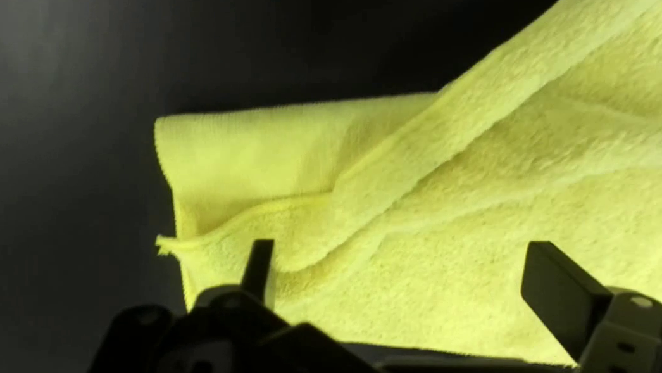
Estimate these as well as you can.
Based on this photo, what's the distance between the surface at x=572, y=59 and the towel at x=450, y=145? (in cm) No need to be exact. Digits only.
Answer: 6
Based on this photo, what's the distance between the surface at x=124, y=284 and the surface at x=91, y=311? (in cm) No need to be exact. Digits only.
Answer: 4
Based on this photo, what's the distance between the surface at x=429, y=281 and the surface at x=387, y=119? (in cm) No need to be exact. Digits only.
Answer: 9
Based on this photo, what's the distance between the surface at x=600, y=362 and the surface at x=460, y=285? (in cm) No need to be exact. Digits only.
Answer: 16
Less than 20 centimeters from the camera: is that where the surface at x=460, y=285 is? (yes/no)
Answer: No.
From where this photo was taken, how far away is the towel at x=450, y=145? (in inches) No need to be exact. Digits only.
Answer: 8
